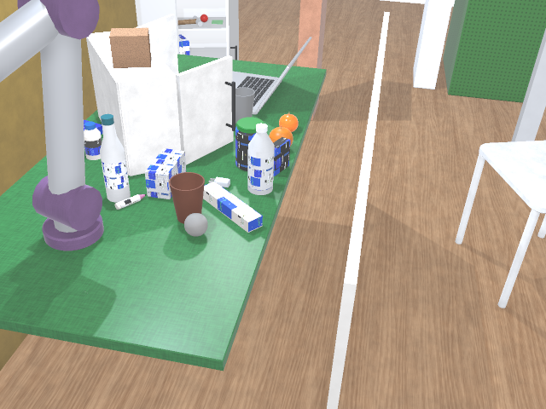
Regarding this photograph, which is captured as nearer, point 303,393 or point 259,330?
point 303,393

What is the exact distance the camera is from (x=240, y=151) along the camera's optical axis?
1579 mm

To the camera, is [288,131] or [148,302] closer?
[148,302]

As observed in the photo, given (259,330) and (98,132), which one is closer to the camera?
(98,132)

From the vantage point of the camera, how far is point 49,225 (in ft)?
4.308

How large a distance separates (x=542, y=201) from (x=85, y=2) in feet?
4.854

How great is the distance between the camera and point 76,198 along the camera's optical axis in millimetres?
1233

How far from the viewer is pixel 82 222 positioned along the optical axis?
1273 mm

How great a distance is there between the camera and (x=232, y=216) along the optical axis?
1.399m

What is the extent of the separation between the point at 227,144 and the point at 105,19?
78.8cm

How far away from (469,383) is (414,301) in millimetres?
377

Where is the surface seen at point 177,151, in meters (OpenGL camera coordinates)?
(-0.262, 0.147, -1.541)

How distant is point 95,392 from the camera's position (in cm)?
169.8

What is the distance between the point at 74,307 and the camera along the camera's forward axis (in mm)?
1145

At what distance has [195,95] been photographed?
1.547m

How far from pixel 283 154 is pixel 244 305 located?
1.806 ft

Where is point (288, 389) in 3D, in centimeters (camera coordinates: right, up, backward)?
(4.9, -57.3, -172.7)
